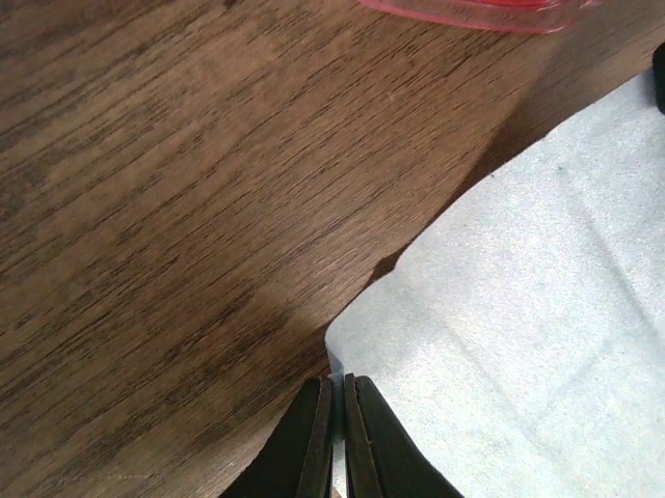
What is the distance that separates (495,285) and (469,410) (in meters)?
0.033

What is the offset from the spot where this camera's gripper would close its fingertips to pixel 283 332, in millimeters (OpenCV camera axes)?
(-14, -15, 4)

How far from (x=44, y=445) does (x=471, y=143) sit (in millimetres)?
123

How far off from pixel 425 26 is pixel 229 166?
0.191 ft

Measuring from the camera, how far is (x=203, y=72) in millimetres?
87

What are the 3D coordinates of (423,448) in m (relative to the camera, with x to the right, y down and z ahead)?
(0.022, 0.051, 0.104)

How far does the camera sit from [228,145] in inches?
3.55

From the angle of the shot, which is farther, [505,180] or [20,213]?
[505,180]

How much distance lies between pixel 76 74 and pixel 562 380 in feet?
0.457

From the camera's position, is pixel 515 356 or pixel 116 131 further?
pixel 515 356

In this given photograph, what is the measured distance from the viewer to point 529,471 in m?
0.114

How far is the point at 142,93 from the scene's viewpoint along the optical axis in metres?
0.085

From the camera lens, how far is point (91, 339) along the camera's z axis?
8.8 centimetres

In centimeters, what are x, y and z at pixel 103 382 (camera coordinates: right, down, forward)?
(-5.2, 2.9, 9.0)

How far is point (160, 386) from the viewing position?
0.093 m

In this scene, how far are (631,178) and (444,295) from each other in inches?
2.39

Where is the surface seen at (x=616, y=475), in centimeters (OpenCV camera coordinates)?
(8.5, 6.8, 12.3)

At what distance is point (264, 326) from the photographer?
9.8cm

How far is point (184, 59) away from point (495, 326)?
9.7 centimetres

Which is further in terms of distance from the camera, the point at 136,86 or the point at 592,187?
the point at 592,187

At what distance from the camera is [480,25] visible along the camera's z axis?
0.101 meters

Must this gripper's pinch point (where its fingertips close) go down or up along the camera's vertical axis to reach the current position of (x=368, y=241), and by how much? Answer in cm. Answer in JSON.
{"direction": "up", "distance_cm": 3.8}

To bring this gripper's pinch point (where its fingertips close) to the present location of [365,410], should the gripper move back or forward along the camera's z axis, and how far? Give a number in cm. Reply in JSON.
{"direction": "back", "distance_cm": 2.2}

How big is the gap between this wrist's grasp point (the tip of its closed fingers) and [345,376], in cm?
0.6

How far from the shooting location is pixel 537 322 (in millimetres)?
108
